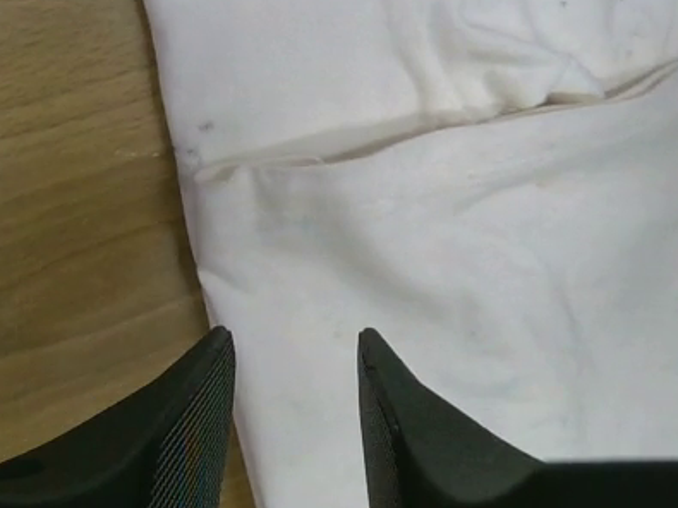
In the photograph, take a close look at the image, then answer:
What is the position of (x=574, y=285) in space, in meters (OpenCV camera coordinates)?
(0.098, 0.013, 0.284)

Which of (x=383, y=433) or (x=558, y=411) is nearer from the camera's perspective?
(x=383, y=433)

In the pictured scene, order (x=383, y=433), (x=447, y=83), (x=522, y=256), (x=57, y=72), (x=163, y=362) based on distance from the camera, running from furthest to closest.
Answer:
(x=522, y=256), (x=447, y=83), (x=163, y=362), (x=57, y=72), (x=383, y=433)

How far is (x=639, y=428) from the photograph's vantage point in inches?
12.17

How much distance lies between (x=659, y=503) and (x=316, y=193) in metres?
0.19

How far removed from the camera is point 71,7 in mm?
176

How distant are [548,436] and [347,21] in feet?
0.60

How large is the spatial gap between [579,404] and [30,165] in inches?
9.18

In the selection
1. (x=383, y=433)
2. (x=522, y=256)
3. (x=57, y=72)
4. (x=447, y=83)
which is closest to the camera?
(x=383, y=433)

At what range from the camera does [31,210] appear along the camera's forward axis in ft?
0.60

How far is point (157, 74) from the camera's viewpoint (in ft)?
0.62

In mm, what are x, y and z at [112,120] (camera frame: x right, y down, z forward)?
(-64, -38, 188)

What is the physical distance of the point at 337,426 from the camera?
0.770ft

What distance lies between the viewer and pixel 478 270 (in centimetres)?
25.6

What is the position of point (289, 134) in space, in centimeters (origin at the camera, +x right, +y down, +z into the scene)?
(-1.6, -3.8, 21.2)

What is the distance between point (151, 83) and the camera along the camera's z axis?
0.624ft

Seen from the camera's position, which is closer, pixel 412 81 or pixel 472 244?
pixel 412 81

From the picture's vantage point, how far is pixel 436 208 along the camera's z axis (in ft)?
0.76

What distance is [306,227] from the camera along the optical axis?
8.69 inches

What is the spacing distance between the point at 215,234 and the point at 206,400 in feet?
0.33

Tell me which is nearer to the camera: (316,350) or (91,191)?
(91,191)

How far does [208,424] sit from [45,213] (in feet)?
0.33

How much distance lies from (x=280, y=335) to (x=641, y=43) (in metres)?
0.18
